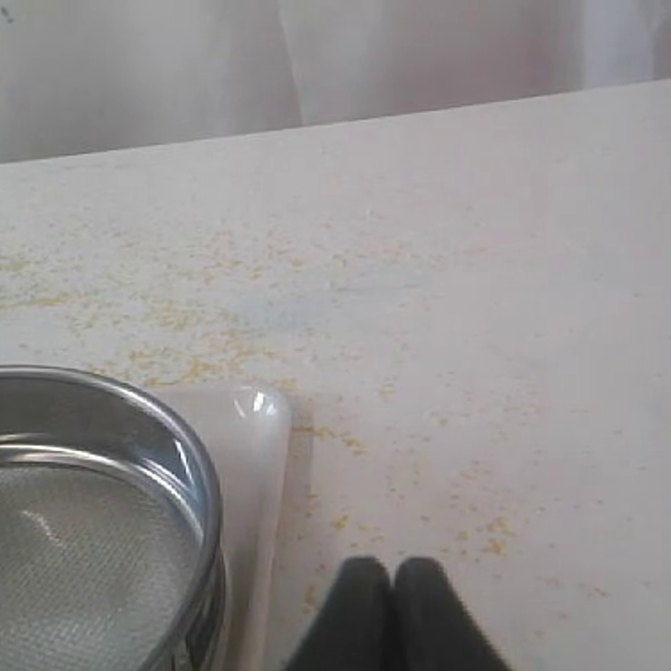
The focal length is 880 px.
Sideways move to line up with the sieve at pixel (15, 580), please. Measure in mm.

131 left

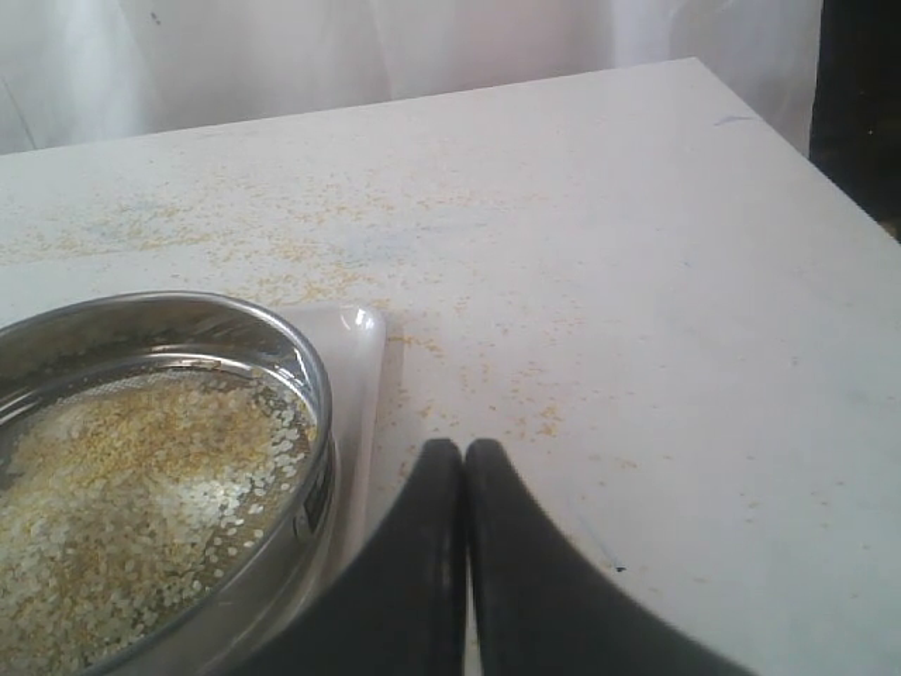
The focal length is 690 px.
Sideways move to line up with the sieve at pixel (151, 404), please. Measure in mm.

151 left

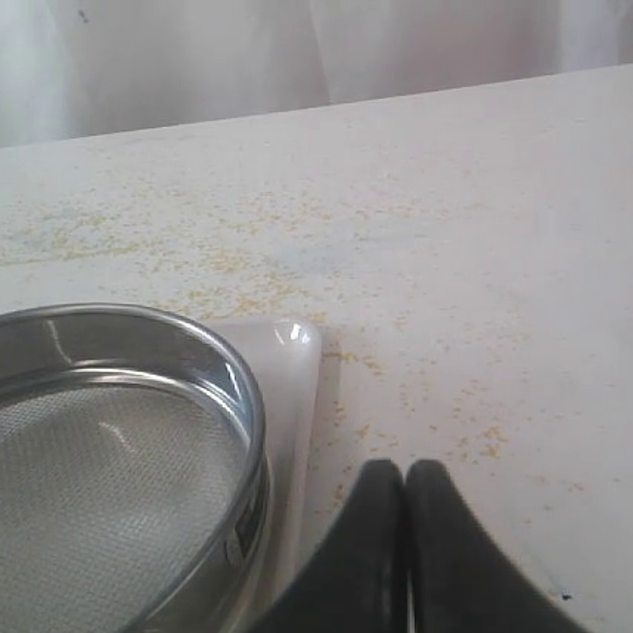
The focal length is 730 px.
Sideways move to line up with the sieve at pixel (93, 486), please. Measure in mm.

130 left

